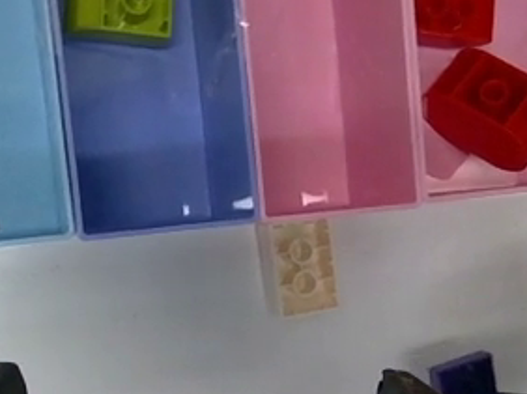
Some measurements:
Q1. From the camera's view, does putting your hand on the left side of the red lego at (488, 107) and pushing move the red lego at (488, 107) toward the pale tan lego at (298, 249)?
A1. no

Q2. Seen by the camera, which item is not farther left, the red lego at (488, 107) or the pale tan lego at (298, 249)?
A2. the red lego

